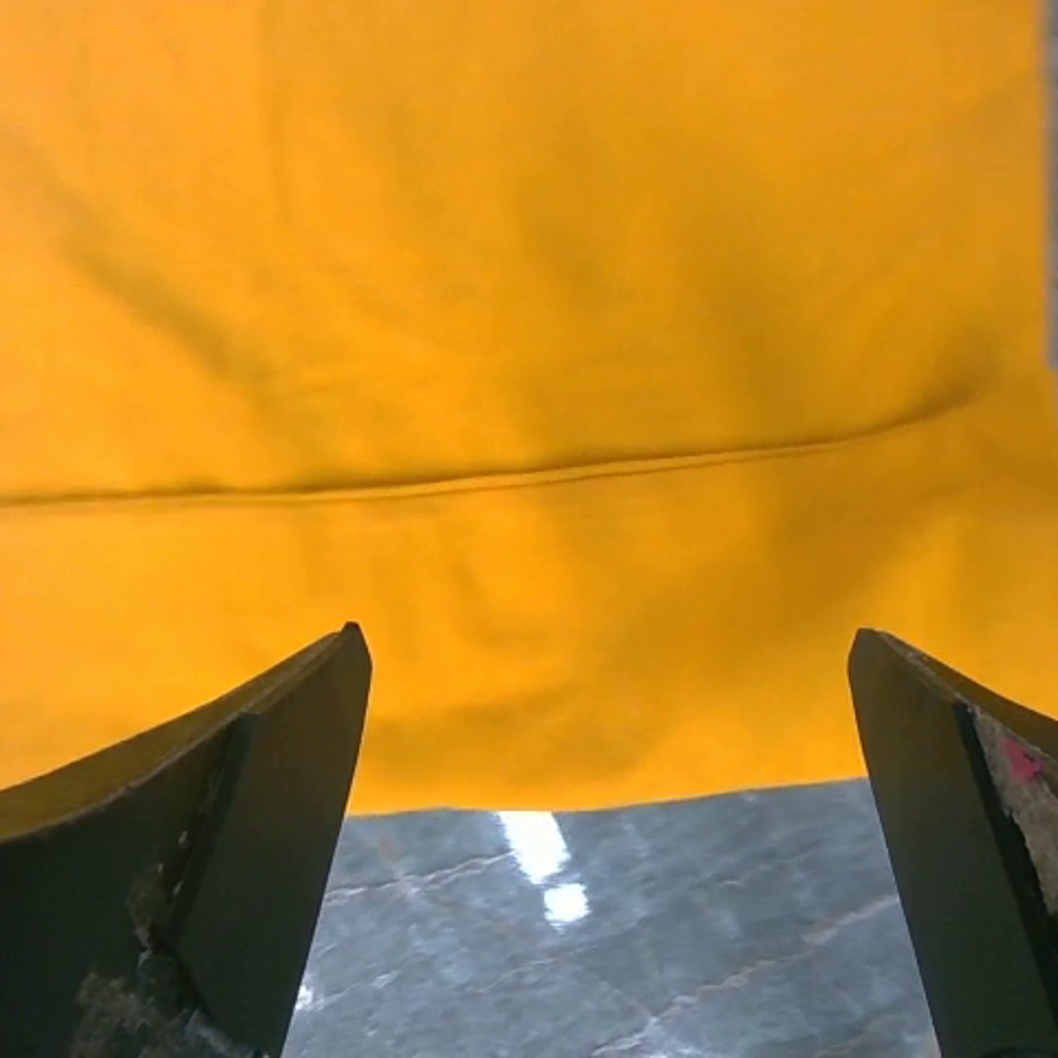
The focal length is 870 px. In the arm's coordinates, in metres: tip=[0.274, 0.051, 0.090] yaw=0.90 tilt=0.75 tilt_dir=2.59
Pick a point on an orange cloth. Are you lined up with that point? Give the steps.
Orange cloth: at (583, 347)
Going straight down, the gripper lands at: (643, 575)
Offset right in the picture ≈ -0.015 m
Offset up in the picture ≈ 0.059 m
Picture right, in the arm's axes = (cos(yaw), sin(yaw)) = (cos(0.90), sin(0.90)) = (0.622, 0.783)
Picture up, in the arm's axes = (-sin(yaw), cos(yaw)) = (-0.783, 0.622)
Move = offset right × picture right + offset up × picture up = -0.015 × (0.622, 0.783) + 0.059 × (-0.783, 0.622) = (-0.056, 0.025) m
New position = tip + move = (0.274, 0.051) + (-0.056, 0.025) = (0.218, 0.076) m
Length of the move = √((-0.056)² + 0.025²) = 0.061 m
Lined up (within 0.02 m)? 0.061 ≥ 0.02, so no
